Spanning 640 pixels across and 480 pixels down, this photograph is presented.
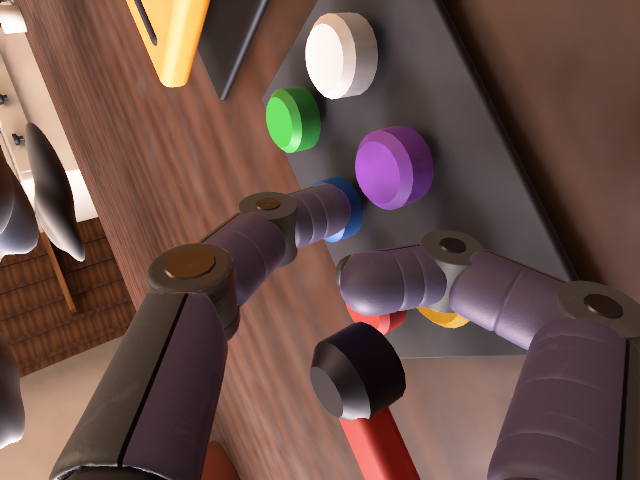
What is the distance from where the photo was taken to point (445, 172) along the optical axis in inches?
5.40

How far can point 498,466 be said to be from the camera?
0.06 m

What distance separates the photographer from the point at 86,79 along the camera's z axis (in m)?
0.69

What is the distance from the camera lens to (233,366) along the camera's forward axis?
498mm

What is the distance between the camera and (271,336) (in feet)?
1.17

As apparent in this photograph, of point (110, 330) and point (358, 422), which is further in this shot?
point (110, 330)

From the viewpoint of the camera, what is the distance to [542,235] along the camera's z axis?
0.383 feet

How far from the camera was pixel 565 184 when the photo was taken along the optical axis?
0.12 meters

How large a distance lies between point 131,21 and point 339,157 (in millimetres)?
336

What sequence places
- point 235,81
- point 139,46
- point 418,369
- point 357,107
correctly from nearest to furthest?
1. point 357,107
2. point 418,369
3. point 235,81
4. point 139,46

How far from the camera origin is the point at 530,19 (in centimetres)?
11.0

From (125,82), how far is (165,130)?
128 millimetres

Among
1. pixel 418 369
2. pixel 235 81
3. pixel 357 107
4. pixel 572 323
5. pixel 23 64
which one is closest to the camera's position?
pixel 572 323

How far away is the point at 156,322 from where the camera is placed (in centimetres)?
7.5

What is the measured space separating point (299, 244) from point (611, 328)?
79 millimetres

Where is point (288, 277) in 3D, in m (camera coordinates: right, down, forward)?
(-0.023, 0.027, 0.288)

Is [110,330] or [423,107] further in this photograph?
[110,330]

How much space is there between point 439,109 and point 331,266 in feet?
0.41

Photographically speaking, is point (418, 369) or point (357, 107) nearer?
point (357, 107)

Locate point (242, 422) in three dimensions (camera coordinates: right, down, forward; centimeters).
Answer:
(-10.8, 25.3, 55.7)

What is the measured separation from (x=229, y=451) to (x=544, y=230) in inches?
29.28

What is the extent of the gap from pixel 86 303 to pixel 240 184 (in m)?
3.33

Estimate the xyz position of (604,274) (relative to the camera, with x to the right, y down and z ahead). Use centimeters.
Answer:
(8.2, 1.0, 11.6)
